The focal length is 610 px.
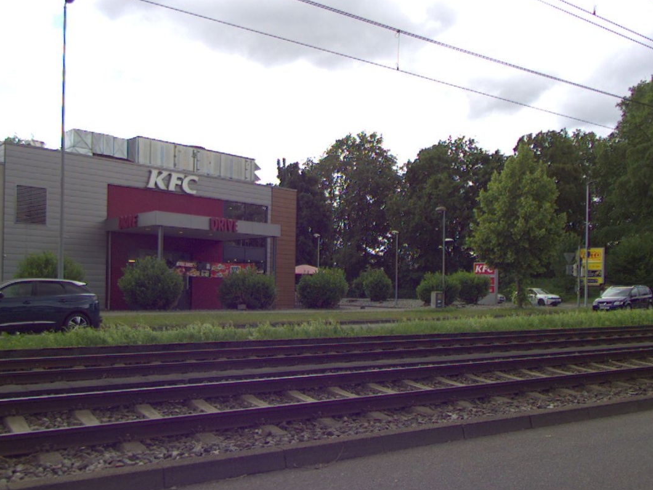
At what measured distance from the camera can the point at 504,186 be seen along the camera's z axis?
3813 cm

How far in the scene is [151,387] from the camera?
6.61 metres

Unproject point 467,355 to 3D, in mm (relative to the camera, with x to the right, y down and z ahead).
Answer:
(2473, 1884, 10998)

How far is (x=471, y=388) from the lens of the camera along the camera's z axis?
7.52 meters

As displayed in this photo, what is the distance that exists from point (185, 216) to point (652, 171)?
5873 centimetres

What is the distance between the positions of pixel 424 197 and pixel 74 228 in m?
47.2

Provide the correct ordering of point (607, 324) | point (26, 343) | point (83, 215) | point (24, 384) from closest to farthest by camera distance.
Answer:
point (24, 384) < point (26, 343) < point (607, 324) < point (83, 215)

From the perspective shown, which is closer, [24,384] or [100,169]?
[24,384]

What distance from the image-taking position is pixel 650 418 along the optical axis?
705cm

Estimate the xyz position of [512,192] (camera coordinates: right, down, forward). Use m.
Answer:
(11.00, -2.96, 38.17)

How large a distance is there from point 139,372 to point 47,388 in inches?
77.8

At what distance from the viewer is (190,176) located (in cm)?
3574

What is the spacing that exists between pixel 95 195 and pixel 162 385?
88.2 feet

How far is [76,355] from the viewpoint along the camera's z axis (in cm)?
939

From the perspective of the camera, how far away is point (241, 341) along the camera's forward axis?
12146 mm

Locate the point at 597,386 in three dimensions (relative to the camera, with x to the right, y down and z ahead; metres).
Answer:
(3.52, 1.80, 8.31)

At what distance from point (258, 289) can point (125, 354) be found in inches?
780

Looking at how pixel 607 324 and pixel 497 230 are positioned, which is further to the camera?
pixel 497 230

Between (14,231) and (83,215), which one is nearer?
(14,231)

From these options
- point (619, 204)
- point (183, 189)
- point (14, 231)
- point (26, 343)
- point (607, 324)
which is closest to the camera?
point (26, 343)

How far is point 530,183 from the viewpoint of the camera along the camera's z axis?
36946 mm

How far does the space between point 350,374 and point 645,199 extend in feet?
226

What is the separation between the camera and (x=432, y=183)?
7324cm
